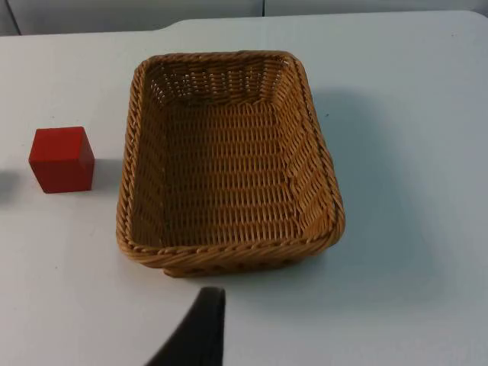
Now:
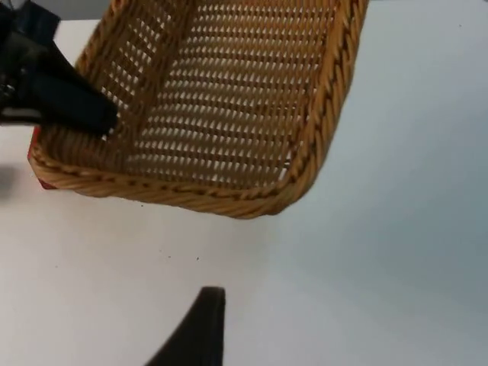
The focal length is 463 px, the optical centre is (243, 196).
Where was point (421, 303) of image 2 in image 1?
[419, 300]
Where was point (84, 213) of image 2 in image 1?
[84, 215]
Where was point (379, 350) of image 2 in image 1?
[378, 346]
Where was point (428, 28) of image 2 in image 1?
[421, 39]
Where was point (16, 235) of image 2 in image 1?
[16, 237]
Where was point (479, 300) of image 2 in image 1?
[477, 297]
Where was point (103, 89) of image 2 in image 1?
moved
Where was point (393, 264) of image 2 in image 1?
[391, 263]
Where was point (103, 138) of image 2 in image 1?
moved
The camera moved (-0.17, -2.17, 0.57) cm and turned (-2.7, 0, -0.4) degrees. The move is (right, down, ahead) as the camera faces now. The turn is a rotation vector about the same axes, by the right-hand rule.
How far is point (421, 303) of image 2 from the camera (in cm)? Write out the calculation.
Match in image 1: (419, 300)
Lens distortion: small
Corrected for the turn = (419, 300) rotated by (2.7, 0, 0.4) degrees = (417, 279)
Parallax in y = 279 - 303 = -24 px
Pixels from centre = 279 - 196 = 83 px
Depth = (focal length * move down - pixels from centre * move ahead) / parallax = (463 * (-2.17) - 83 * 0.57) / (-24) = (-1004.71 - 47.31) / (-24) = -1052.02 / (-24) = 43.8 cm
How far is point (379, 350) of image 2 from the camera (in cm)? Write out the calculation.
Match in image 1: (378, 346)
Lens distortion: small
Corrected for the turn = (378, 346) rotated by (2.7, 0, 0.4) degrees = (375, 323)
Parallax in y = 323 - 350 = -27 px
Pixels from centre = 323 - 196 = 127 px
Depth = (focal length * move down - pixels from centre * move ahead) / parallax = (463 * (-2.17) - 127 * 0.57) / (-27) = (-1004.71 - 72.39) / (-27) = -1077.1 / (-27) = 39.9 cm
